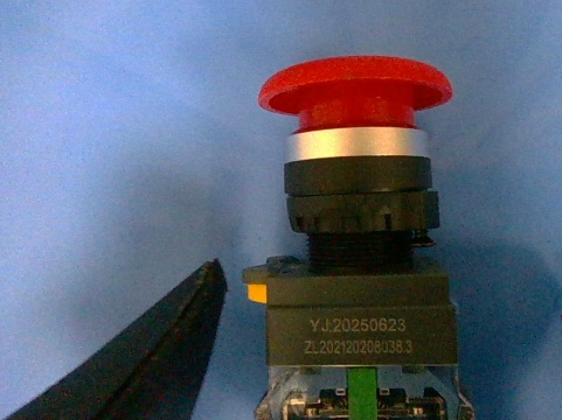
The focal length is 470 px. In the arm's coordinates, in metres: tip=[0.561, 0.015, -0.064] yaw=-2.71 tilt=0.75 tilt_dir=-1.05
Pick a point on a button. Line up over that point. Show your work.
Button: at (356, 97)
Spot straight below the gripper: (385, 265)
Offset right in the picture ≈ -0.005 m
Offset up in the picture ≈ 0.028 m
Picture right, in the arm's axes = (cos(yaw), sin(yaw)) = (cos(-2.71), sin(-2.71)) = (-0.908, -0.418)
Picture up, in the arm's axes = (-sin(yaw), cos(yaw)) = (0.418, -0.908)
Move = offset right × picture right + offset up × picture up = -0.005 × (-0.908, -0.418) + 0.028 × (0.418, -0.908) = (0.016, -0.023) m
Target = tip + move = (0.561, 0.015) + (0.016, -0.023) = (0.577, -0.008) m
Distance to move = √(0.016² + (-0.023)²) = 0.028 m
Lined up to begin with (within 0.02 m)? 0.028 ≥ 0.02, so no
